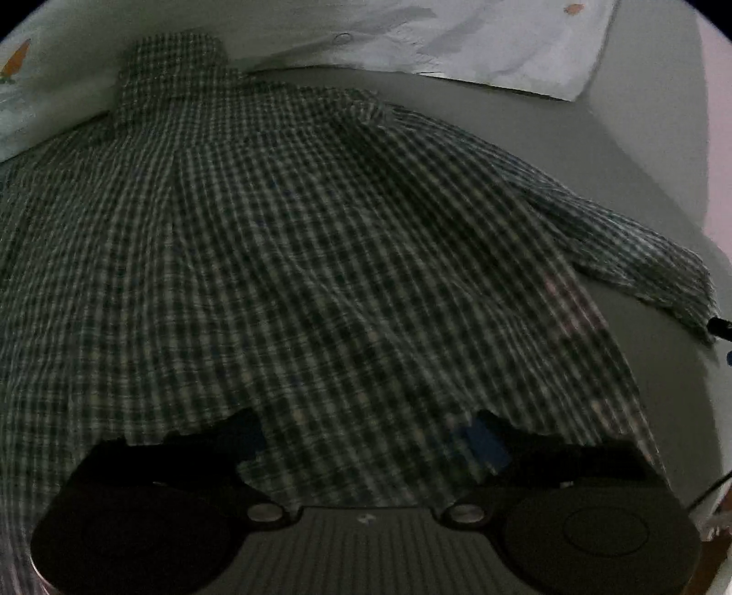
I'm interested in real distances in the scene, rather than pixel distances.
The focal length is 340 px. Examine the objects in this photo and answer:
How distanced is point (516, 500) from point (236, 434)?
8.2cm

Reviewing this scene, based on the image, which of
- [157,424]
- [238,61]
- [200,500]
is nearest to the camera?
[200,500]

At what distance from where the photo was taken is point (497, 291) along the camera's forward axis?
18.5 cm

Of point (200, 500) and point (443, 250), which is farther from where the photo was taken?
point (443, 250)

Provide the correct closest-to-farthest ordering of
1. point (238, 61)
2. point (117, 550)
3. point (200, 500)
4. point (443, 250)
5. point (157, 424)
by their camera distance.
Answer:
point (117, 550), point (200, 500), point (157, 424), point (443, 250), point (238, 61)

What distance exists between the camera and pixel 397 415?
0.449 ft

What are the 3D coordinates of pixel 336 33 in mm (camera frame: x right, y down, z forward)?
(-43, -398, 337)

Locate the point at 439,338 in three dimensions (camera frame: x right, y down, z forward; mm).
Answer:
(34, 6, 160)

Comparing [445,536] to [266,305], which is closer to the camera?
[445,536]

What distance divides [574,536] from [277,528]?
0.06 m

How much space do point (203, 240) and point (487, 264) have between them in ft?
0.55

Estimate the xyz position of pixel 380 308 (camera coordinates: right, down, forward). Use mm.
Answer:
(6, -8, 167)

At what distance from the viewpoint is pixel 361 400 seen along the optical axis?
14.0cm

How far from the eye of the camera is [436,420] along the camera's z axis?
0.13 meters

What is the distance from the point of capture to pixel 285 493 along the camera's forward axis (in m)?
0.12

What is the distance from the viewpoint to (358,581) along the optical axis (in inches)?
1.66

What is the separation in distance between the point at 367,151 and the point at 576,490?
0.785 feet

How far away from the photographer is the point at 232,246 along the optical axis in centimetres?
17.4

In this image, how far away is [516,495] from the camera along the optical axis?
0.06 meters

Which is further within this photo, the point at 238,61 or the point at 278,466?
the point at 238,61

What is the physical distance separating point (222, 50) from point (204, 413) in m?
0.44

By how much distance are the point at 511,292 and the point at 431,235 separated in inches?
2.36

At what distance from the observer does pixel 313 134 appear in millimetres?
248
